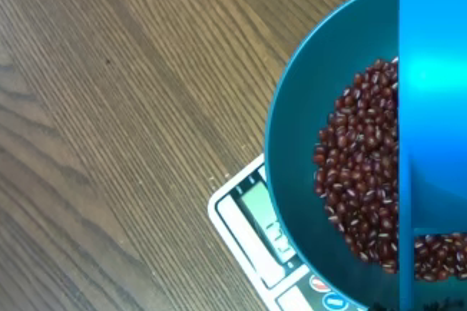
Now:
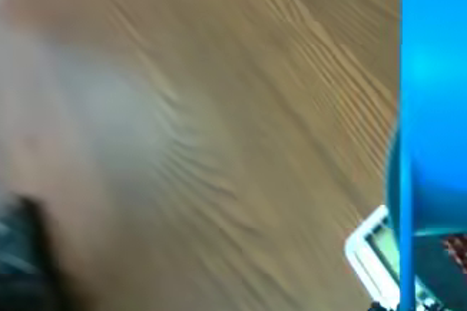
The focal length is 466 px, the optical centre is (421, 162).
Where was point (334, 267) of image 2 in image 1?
[188, 221]
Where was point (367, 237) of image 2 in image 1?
[232, 192]
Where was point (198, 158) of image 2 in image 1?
out of view
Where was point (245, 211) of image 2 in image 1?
[69, 150]
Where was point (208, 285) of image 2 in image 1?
[12, 241]
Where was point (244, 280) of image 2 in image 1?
[66, 235]
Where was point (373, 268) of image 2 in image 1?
[237, 227]
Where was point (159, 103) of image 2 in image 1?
out of view
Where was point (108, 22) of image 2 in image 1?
out of view
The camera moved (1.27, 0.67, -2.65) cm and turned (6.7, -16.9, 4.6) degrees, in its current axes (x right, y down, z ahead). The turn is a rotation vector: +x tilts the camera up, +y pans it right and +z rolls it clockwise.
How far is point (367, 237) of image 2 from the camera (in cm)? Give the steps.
Same point in image 1: (232, 192)
Lens distortion: small
Without the rotation = (232, 192) rotated by (-6.7, 16.9, -4.6) degrees = (382, 253)
Disparity in y = 253 − 237 = 16 px
Pixels from centre = 253 − 162 = 91 px
Depth = (focal length × move down − pixels from centre × move ahead) / disparity = (466 × 0.67 − 91 × (-2.65)) / 16 = (312.22 − (-241.15)) / 16 = 553.37 / 16 = 34.6 cm
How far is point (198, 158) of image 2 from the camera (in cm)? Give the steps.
Same point in image 1: out of view, so can't triangulate
Estimated depth ≈ 44.8 cm
